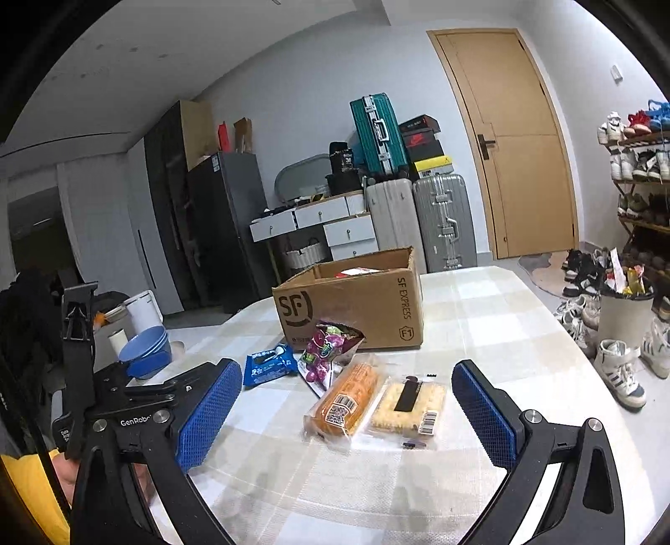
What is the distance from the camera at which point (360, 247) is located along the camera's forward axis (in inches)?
74.77

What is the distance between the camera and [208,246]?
2359mm

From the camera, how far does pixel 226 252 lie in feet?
7.487

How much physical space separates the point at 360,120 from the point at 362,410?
1986 millimetres

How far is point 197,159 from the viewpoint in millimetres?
2198

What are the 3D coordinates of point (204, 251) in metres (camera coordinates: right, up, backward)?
(-1.510, 0.413, -2.413)

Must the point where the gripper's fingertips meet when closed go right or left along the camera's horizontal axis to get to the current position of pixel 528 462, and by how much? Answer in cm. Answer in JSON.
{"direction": "right", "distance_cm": 4.7}

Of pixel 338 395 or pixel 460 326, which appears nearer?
pixel 338 395

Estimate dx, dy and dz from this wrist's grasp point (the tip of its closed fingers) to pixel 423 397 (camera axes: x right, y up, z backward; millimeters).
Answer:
(74, -69, -101)

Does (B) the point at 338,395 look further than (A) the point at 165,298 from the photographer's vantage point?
No

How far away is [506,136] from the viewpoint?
5.395 ft

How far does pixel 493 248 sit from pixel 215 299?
2915 millimetres

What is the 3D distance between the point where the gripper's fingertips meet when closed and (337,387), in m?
0.137

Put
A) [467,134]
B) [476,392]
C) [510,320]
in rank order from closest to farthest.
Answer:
[476,392]
[510,320]
[467,134]

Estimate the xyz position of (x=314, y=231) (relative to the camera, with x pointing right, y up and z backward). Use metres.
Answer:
(-0.273, 0.495, -2.115)

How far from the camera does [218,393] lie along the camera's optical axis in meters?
0.082

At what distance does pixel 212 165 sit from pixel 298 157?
84.6 centimetres

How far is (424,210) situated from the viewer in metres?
1.648

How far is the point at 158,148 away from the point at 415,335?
3537mm

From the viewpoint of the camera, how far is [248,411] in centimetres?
28.9

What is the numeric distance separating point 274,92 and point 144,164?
199.6 cm

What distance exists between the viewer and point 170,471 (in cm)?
4.0

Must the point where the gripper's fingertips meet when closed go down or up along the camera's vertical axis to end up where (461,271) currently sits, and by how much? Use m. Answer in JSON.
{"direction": "up", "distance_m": 0.083}

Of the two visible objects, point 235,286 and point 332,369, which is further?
point 235,286

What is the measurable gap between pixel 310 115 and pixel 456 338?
2.536 m

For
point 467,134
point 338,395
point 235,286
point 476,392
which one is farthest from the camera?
point 235,286

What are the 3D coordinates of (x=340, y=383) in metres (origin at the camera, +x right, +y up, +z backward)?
(-0.007, -0.097, -0.257)
